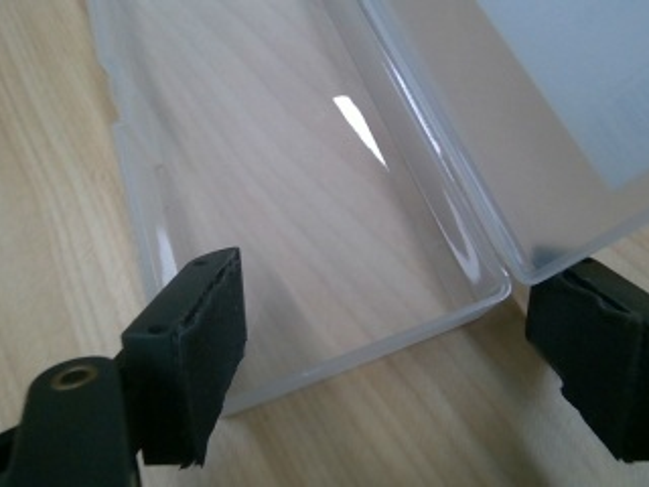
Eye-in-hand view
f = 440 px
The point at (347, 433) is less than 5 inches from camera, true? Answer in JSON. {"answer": true}
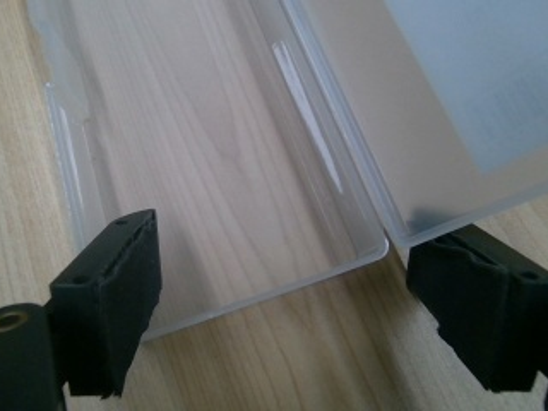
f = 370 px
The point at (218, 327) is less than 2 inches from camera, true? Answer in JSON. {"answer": false}
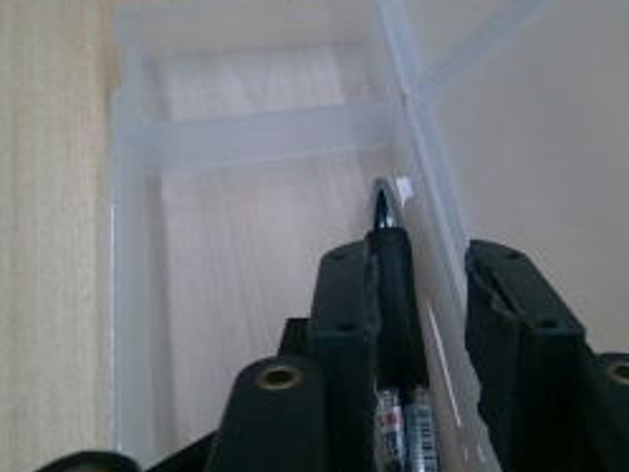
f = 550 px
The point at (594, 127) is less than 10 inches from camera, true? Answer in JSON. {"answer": true}
